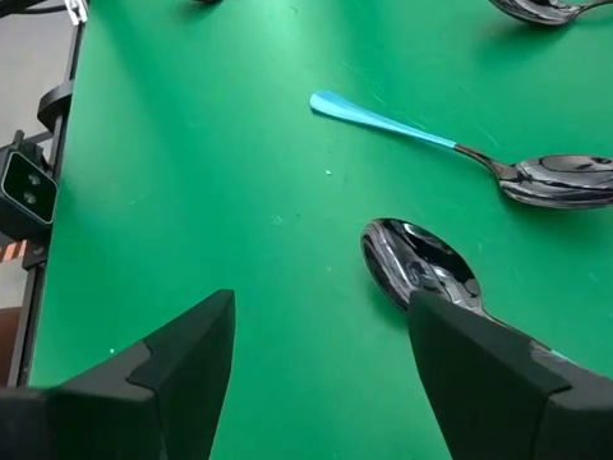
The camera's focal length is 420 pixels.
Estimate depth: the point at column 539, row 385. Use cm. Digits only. 6.2
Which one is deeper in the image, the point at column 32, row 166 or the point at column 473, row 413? point at column 32, row 166
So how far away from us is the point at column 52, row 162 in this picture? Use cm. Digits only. 33.4
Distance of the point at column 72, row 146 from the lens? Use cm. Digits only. 33.1
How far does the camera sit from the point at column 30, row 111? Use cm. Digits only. 192.4
